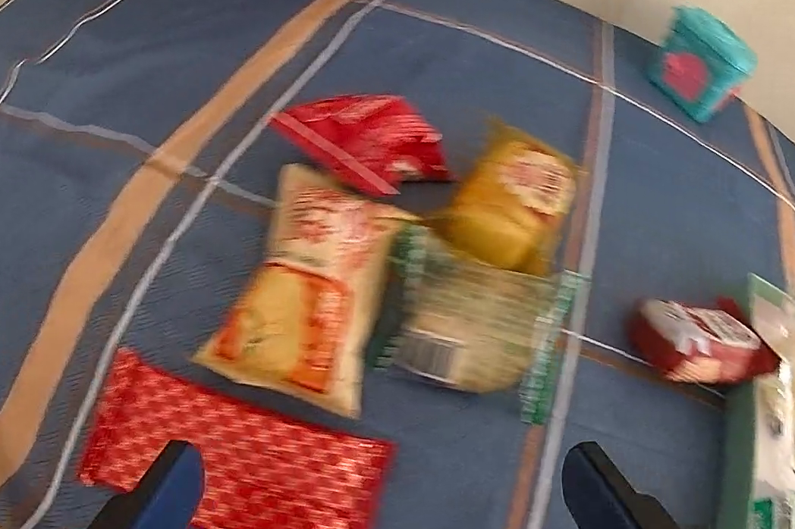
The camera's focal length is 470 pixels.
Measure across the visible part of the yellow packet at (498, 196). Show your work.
Physical size ≈ 4.8 cm
Opposite edges: (463, 179), (560, 227)
Size in pixels = √((560 − 463)² + (227 − 179)²) = 108 px
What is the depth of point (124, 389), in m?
0.173
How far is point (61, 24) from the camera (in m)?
0.291
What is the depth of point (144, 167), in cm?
22.5
